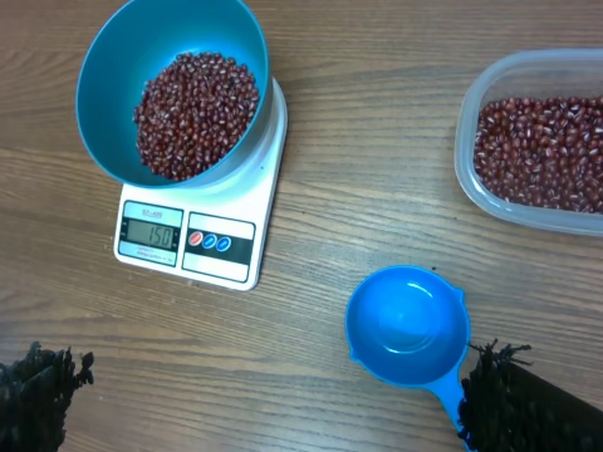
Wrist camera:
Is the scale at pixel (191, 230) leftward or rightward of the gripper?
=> left
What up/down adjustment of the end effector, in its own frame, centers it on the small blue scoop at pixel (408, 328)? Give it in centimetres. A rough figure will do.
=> 13 down
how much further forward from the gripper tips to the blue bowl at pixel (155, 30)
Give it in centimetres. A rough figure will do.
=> 32
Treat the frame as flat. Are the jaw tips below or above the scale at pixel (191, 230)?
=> below
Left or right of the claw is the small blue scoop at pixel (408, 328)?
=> right
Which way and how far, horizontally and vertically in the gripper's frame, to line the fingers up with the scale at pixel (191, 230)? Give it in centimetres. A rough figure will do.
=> 8 to the left / 9 down
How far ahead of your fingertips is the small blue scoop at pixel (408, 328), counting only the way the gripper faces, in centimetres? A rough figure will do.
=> 18
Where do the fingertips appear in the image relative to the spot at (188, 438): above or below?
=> above
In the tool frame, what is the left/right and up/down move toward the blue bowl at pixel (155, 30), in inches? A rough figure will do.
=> 4 to the left / 3 up
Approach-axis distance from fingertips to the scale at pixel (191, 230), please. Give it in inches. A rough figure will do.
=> 11
